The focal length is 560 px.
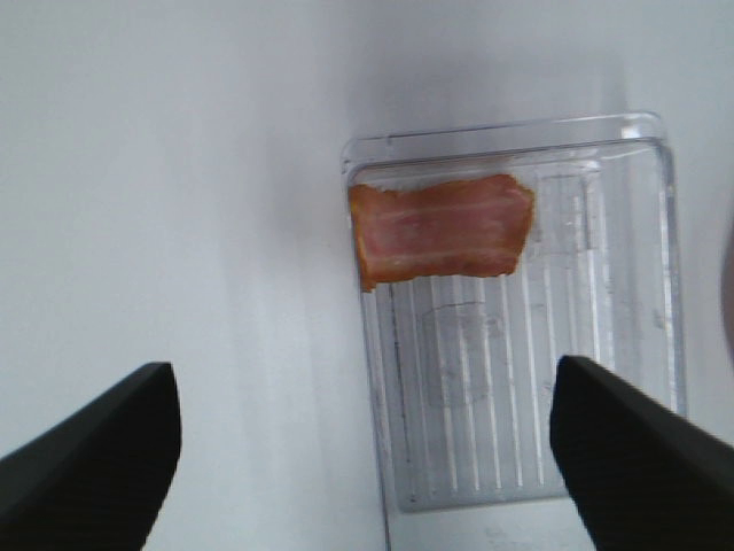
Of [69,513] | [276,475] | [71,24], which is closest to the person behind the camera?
[69,513]

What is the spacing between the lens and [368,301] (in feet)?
0.916

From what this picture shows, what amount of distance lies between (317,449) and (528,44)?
22.2 cm

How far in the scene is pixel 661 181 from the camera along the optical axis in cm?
27.7

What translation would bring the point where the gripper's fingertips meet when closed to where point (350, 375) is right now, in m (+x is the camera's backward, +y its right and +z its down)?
(-0.162, -0.007, 0.031)

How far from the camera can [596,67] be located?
0.889 ft

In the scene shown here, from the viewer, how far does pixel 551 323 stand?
0.930ft

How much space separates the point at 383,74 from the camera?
0.268 meters

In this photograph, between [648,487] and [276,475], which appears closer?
[648,487]

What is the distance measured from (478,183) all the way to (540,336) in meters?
0.083

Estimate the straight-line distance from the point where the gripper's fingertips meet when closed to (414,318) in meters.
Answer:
0.162

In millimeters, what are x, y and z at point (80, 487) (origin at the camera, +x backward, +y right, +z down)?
(-81, -40, 34)

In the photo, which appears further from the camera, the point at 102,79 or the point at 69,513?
the point at 102,79

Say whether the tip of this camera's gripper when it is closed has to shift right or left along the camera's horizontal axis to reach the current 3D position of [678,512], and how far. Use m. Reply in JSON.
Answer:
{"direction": "right", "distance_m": 0.043}

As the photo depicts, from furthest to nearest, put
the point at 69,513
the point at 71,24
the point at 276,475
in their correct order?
the point at 276,475 > the point at 71,24 > the point at 69,513

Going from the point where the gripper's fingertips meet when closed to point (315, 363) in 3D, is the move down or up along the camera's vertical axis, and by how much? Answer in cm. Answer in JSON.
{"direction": "down", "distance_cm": 2.5}

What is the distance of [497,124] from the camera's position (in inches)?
10.71

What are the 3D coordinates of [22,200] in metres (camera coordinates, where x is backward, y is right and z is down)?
(-0.268, -0.160, -0.023)

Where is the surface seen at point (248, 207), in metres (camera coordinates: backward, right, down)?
(-0.272, -0.056, -0.021)

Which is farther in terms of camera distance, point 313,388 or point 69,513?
point 313,388

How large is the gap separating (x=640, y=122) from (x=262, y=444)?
243 millimetres

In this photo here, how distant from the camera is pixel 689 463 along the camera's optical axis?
0.078m

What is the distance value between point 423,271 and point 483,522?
0.136 meters

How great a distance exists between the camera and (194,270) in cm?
27.4

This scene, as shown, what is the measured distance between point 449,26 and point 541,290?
5.30 inches

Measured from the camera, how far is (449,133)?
0.272m
